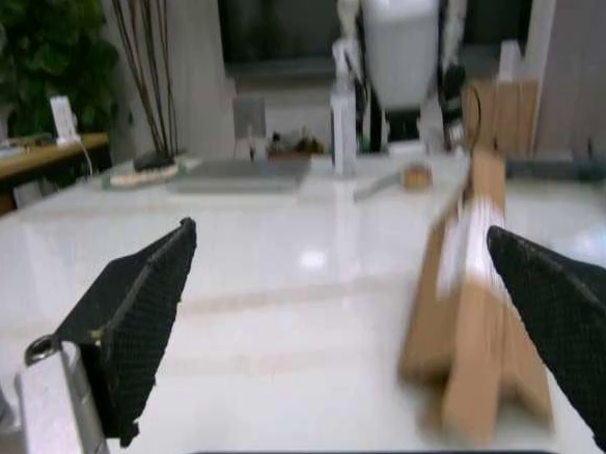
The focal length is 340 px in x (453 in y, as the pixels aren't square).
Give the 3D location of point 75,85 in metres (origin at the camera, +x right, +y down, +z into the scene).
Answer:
(-1.613, -0.752, 2.370)

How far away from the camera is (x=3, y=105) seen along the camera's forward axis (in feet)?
7.759

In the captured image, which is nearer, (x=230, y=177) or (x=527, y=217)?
(x=527, y=217)

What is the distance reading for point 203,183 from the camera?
74.7cm

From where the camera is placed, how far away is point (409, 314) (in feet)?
1.196

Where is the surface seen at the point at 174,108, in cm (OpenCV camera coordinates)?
(-100.8, -70.2, 264.6)

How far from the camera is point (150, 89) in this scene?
2.564 metres

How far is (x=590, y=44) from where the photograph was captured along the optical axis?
1509mm

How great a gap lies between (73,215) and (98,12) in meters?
2.224

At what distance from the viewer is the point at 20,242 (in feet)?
1.994

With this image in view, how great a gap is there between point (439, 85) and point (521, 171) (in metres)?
0.373

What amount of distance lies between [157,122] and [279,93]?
0.985 m

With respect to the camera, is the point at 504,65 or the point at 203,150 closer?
the point at 504,65

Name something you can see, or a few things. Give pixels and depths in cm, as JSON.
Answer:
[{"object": "box", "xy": [474, 319], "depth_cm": 25.8}]

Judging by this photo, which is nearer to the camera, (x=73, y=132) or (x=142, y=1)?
(x=73, y=132)

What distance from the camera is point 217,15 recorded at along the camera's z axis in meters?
2.462

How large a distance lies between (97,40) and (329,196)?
2.651 metres

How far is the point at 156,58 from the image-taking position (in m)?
2.609
